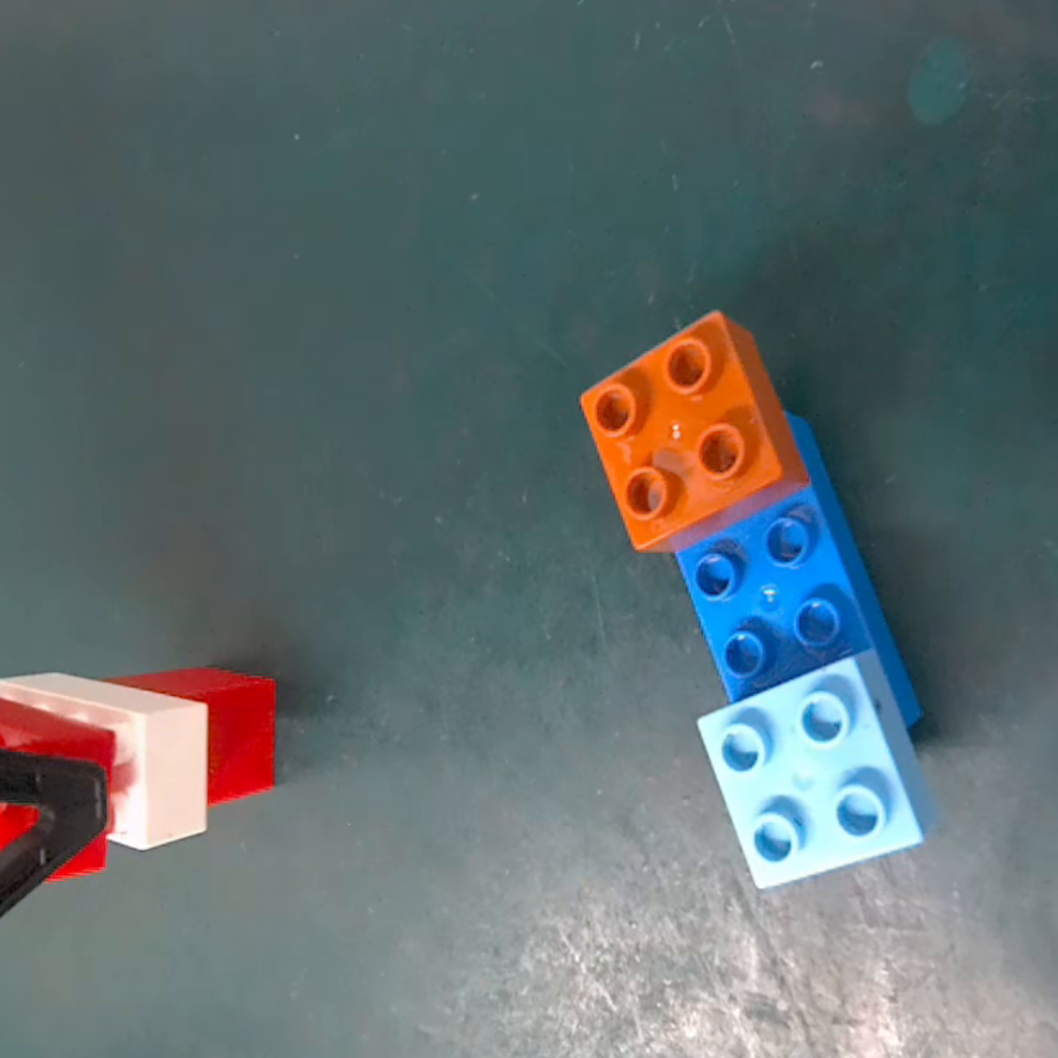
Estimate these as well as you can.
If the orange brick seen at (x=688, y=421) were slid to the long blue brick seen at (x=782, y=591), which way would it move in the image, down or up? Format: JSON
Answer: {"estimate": "down"}
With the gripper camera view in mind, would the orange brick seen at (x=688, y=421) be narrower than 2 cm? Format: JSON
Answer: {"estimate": false}
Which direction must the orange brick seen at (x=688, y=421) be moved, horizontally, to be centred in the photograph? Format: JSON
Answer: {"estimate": "left"}
